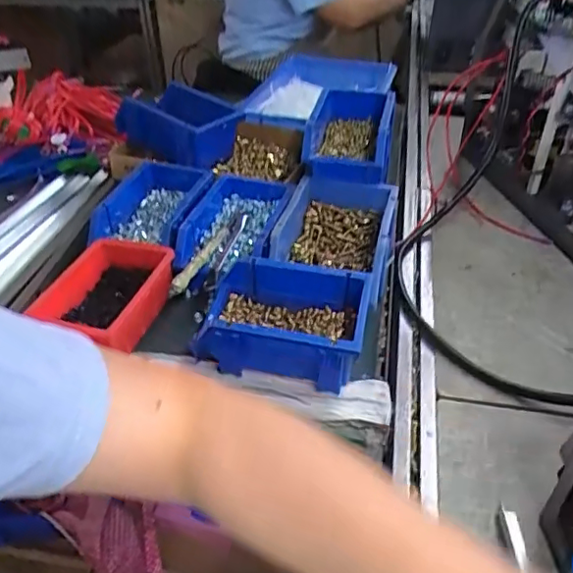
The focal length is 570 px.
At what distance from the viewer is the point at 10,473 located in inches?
9.55

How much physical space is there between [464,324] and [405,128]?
0.602m

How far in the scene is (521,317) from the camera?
0.661 meters

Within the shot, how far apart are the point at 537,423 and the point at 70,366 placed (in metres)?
0.448

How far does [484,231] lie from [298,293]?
350 mm

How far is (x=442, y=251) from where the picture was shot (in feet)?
2.525

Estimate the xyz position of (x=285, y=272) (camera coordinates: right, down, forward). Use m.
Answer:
(-0.001, -0.014, 0.575)

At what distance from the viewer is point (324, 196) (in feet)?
2.350

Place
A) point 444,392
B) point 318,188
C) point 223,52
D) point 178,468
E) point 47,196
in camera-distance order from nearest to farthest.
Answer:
point 178,468
point 444,392
point 318,188
point 47,196
point 223,52

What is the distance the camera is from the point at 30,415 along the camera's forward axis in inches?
9.45

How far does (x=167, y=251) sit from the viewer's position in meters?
0.624

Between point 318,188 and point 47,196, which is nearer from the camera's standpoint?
point 318,188

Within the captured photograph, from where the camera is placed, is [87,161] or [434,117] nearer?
[87,161]

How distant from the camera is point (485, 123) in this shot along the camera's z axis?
0.896m

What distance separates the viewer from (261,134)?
86.8cm

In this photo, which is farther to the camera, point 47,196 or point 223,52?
point 223,52

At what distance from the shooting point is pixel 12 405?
0.767ft

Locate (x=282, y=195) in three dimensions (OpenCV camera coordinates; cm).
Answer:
(-0.5, -11.3, 70.9)

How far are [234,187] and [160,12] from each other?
143.4cm

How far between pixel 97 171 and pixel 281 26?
0.766m

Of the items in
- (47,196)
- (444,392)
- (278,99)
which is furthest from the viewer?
(278,99)

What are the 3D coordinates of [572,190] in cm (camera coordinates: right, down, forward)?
(41.2, -13.8, 82.2)

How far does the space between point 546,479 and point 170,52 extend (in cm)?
173.4
